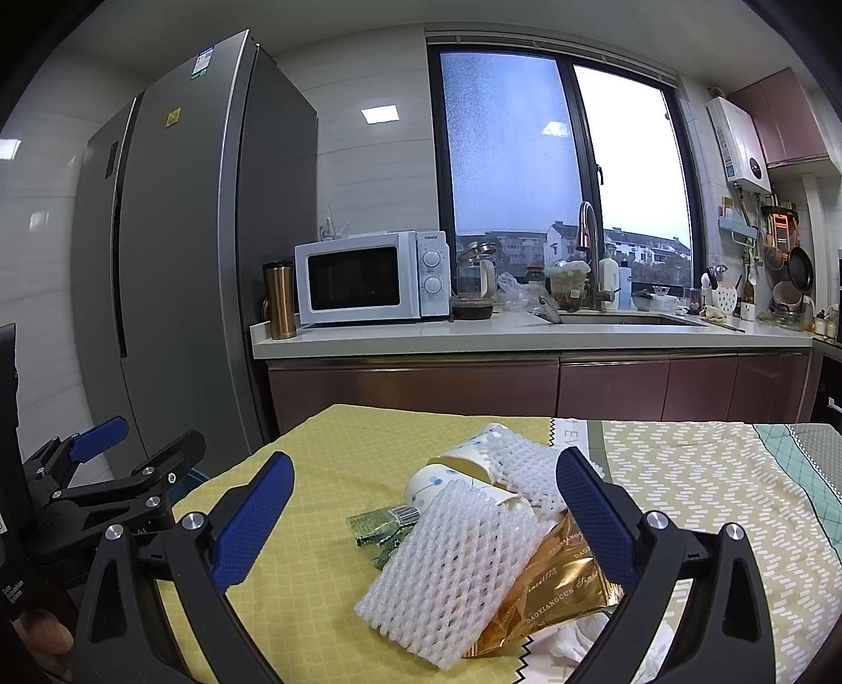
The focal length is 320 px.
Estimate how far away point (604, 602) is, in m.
0.11
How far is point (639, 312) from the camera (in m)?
1.11
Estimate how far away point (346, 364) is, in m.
0.74
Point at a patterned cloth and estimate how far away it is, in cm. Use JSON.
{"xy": [282, 613], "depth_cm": 16.1}
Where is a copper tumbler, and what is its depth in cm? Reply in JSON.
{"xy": [276, 271], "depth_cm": 73.4}
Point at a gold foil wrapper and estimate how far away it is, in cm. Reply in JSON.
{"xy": [562, 583], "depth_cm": 13.3}
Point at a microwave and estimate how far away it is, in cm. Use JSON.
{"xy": [375, 276], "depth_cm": 88.1}
